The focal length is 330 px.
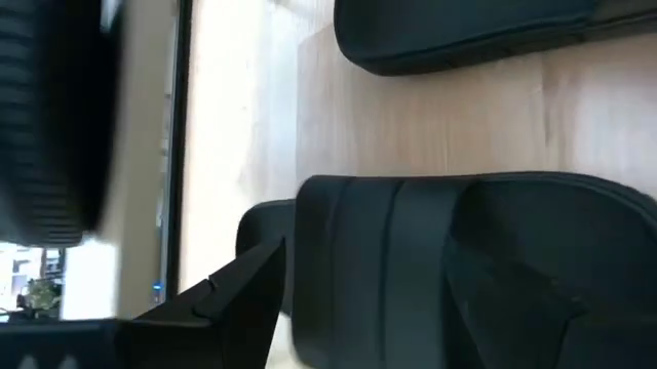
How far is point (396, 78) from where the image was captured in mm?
199

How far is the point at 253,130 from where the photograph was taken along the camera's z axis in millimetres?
330

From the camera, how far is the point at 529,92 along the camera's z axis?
144 millimetres

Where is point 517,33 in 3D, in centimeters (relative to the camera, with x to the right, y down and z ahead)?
(7.3, -6.1, 12.9)

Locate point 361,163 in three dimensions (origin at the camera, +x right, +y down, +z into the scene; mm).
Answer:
(20, -16, 216)

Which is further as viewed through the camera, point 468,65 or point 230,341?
point 468,65

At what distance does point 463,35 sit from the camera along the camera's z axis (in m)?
0.144

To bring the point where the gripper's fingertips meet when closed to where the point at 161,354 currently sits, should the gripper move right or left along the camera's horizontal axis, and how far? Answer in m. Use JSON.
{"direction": "left", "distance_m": 0.032}

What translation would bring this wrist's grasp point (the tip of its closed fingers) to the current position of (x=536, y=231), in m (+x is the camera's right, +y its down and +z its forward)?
(0.066, -0.003, 0.012)

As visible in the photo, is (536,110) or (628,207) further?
(536,110)

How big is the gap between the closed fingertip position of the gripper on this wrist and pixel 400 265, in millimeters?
33

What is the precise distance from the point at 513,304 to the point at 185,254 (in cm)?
45.2

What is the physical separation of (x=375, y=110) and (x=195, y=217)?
312 mm

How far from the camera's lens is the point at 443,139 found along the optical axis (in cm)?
17.3

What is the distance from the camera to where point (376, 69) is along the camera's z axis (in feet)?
0.605

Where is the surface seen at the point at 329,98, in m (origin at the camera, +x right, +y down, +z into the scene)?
(-0.002, -0.066, 0.245)

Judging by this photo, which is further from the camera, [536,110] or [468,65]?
[468,65]

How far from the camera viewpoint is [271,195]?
295 millimetres

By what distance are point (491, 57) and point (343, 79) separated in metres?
0.107

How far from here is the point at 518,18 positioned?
126 mm

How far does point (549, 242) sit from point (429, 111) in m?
0.091

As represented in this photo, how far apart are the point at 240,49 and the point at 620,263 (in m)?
0.370

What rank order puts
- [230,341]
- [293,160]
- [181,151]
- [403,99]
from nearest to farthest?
[230,341], [403,99], [293,160], [181,151]

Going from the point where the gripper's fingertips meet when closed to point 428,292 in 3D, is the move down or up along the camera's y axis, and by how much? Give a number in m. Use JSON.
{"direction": "down", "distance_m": 0.021}

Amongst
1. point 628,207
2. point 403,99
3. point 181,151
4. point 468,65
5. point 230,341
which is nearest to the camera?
point 230,341

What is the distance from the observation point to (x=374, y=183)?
0.491ft

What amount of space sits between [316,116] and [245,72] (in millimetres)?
142
